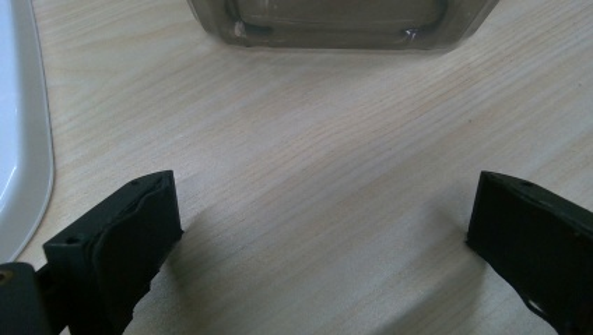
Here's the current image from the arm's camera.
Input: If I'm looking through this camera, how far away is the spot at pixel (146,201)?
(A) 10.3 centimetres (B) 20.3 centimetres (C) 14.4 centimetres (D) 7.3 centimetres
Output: (D) 7.3 centimetres
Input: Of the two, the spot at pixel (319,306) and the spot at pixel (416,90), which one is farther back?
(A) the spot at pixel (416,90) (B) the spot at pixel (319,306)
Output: (A) the spot at pixel (416,90)
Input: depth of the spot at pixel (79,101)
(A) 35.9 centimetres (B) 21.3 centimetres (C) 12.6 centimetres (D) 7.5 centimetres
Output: (C) 12.6 centimetres
